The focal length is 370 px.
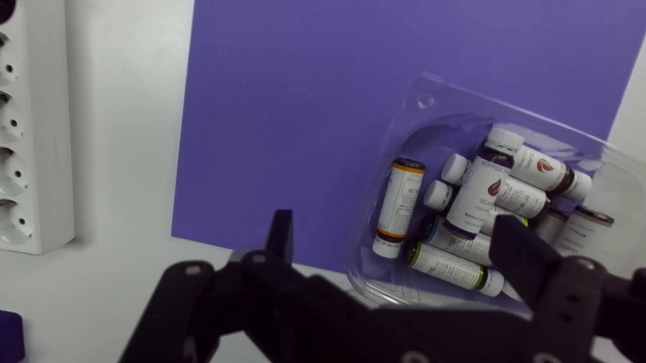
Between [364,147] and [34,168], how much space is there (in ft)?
0.837

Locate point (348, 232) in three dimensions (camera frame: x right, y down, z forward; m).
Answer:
(0.020, 0.042, 0.317)

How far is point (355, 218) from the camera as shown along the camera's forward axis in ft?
1.028

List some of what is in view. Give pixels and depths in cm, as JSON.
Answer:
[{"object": "orange-banded bottle", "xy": [401, 199], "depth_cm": 27.8}, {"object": "green-banded bottle", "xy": [449, 264], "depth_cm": 28.8}]

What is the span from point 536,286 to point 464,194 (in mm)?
132

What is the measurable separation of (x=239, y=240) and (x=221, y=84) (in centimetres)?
13.3

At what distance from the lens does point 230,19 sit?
283 millimetres

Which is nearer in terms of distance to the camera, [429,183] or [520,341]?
[520,341]

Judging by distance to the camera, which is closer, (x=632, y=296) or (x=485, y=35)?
(x=632, y=296)

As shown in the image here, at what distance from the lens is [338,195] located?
0.309 m

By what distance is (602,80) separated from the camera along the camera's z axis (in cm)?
27.4

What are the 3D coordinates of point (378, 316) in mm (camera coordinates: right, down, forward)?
(12, 30, 84)

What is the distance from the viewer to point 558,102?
0.280 meters

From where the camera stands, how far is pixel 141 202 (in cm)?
32.6

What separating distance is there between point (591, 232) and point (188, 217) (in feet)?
1.013

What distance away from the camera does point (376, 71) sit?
0.931ft

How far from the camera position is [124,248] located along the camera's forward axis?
0.338 m
